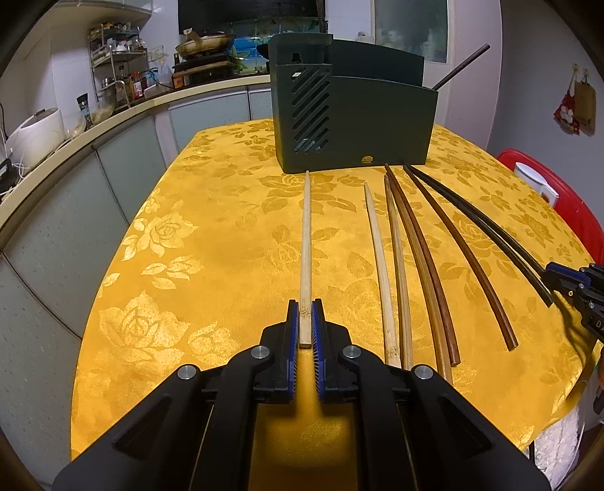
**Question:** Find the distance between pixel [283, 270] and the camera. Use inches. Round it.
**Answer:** Pixel [283, 270] sits about 6 inches away.

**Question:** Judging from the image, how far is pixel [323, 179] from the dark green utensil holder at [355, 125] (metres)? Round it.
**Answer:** roughly 0.07 metres

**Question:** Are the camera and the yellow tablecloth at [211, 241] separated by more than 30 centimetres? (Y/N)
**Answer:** N

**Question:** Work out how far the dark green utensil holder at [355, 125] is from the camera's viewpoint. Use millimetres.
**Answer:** Roughly 232 millimetres.

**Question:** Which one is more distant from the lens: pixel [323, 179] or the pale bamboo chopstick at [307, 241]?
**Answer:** Pixel [323, 179] is the farther one.

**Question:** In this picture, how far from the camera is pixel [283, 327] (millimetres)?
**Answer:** It's roughly 95 millimetres from the lens.

